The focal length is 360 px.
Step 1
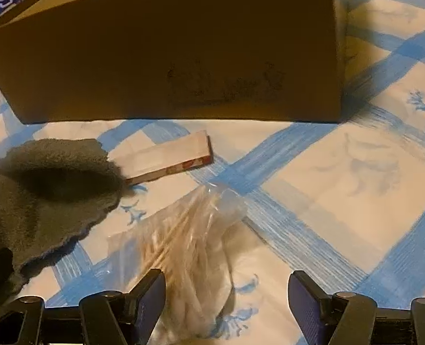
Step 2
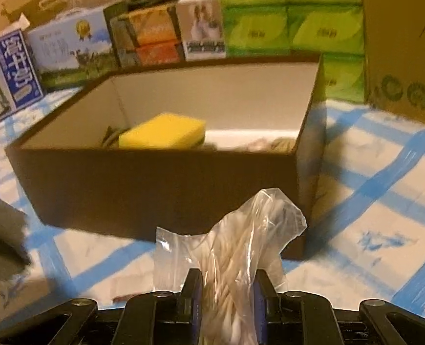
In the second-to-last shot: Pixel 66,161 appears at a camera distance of 9.2 inches.
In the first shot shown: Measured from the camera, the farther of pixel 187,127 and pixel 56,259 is pixel 187,127.
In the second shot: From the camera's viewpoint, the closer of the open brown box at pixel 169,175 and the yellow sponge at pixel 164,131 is the open brown box.
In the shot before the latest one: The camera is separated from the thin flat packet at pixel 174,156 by 10.0 inches.
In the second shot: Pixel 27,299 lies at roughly 13.5 inches from the camera.
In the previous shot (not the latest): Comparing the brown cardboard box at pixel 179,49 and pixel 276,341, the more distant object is the brown cardboard box at pixel 179,49.
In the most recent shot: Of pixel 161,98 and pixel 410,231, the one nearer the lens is pixel 410,231.
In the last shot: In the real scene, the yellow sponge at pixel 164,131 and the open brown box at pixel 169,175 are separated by 6.7 inches, point to point.
